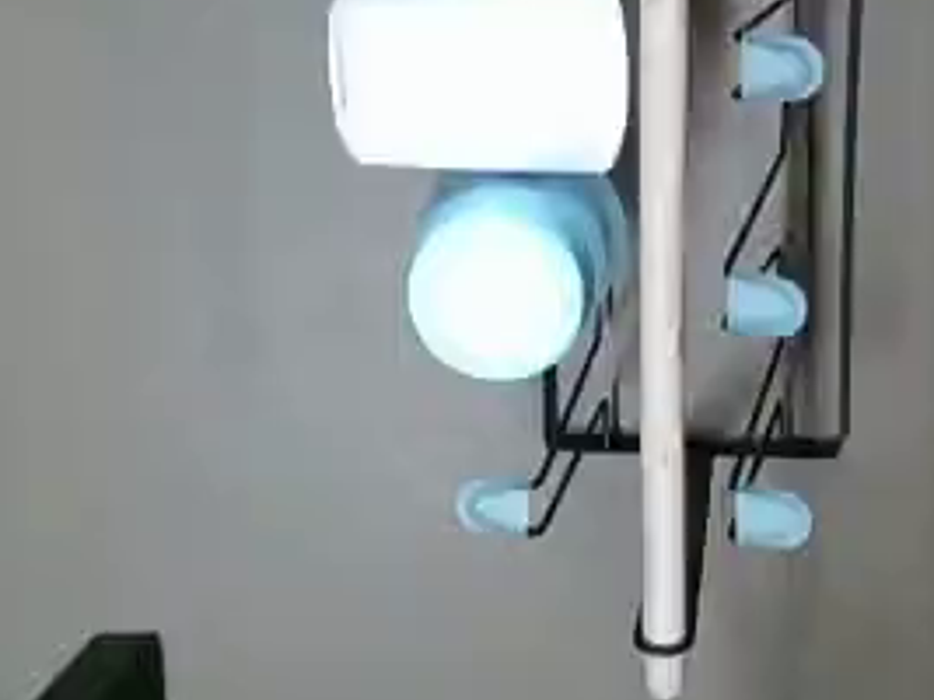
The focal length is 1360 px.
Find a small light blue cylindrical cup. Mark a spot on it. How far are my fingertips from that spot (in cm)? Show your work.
Where the fingertips would meet: pixel (574, 656), depth ~ 15.6 cm
Small light blue cylindrical cup: pixel (519, 257), depth ~ 42.2 cm
Forward = object depth - fingertip depth = 42.2 - 15.6 = 26.6 cm
Right of the fingertips ~ -3.1 cm
Down from the fingertips ~ -3.8 cm
Total distance = sqrt(forward**2 + right**2 + down**2) = sqrt(26.6**2 + (-3.1)**2 + (-3.8)**2) = 27.0 cm
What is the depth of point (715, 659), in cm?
62.7
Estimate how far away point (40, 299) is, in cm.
61.4
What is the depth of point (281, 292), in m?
0.60
